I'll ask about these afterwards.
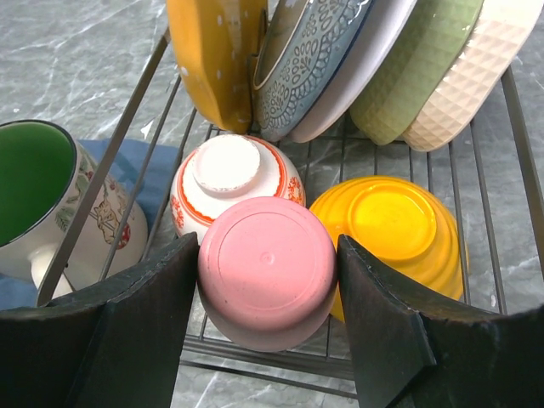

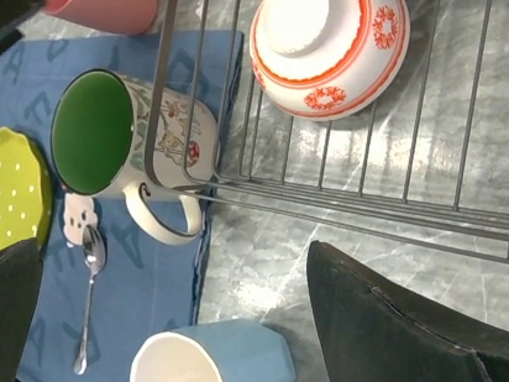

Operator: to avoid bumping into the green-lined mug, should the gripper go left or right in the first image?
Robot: right
